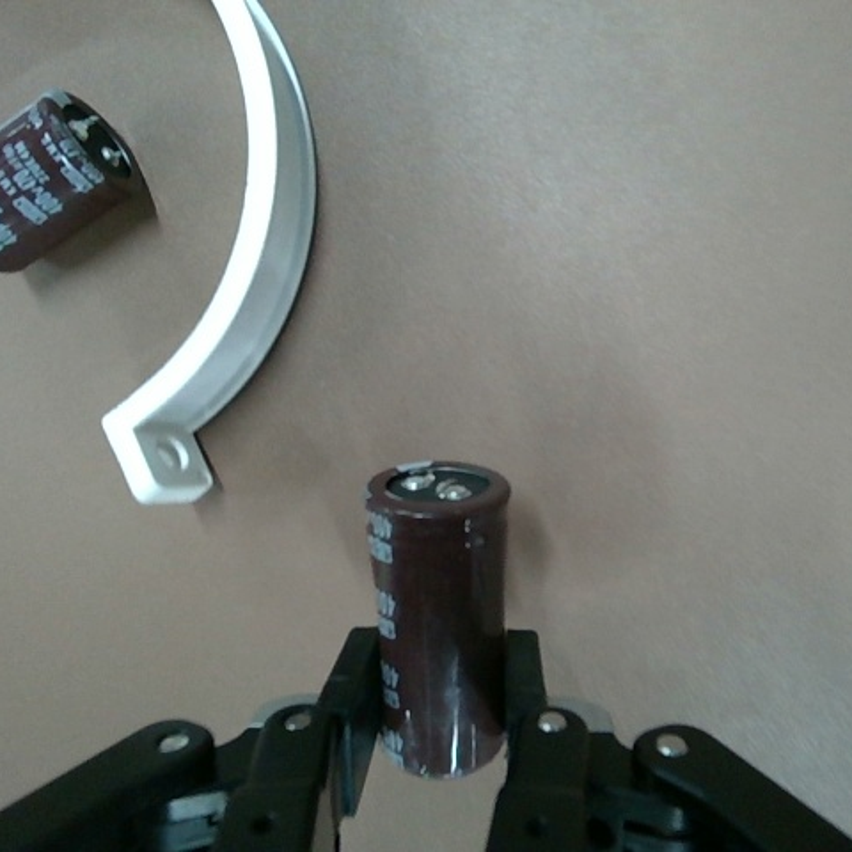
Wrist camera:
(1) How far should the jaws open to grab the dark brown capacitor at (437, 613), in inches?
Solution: Approximately 1.0 in.
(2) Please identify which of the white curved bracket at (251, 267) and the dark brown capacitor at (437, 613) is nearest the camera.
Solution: The dark brown capacitor is closest.
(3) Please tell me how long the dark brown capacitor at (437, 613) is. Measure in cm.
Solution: Around 6.6 cm, longest side.
